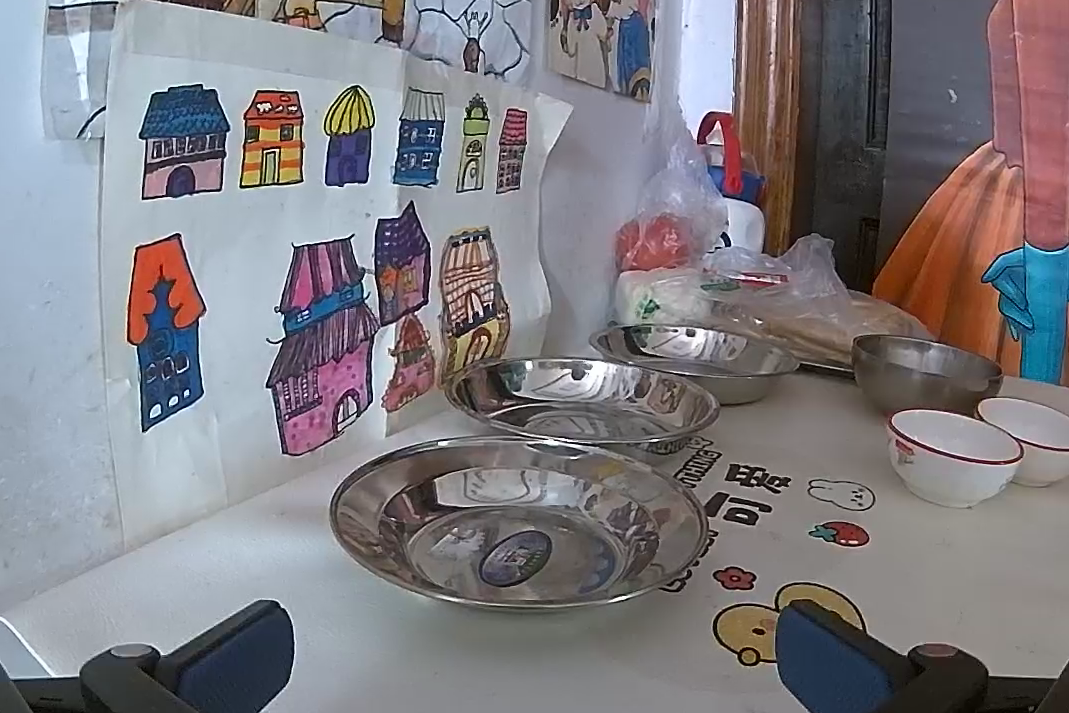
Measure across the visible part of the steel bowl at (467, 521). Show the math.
Actual size ≈ 15.6 cm
Opposite edges: (330, 508), (704, 539)
Size in pixels = √((704 − 330)² + (539 − 508)²) = 375 px
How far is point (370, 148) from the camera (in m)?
0.383
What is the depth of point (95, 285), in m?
0.259
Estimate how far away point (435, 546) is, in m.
0.327
